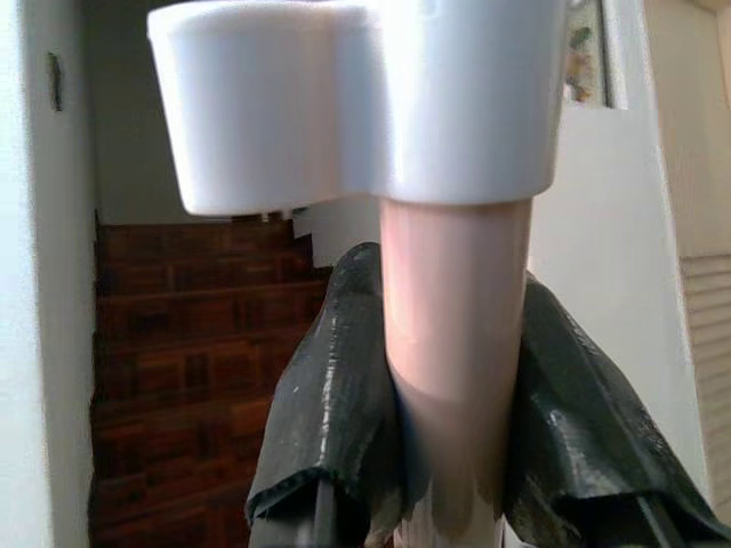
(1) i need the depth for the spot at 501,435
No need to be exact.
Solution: Approximately 6 centimetres
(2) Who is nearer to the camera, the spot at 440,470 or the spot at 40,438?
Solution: The spot at 440,470
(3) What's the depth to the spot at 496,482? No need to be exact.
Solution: Approximately 7 centimetres
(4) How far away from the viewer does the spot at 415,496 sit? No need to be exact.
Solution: Approximately 7 centimetres
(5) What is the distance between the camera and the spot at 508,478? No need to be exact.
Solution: Approximately 6 centimetres
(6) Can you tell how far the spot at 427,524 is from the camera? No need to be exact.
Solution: Approximately 7 centimetres
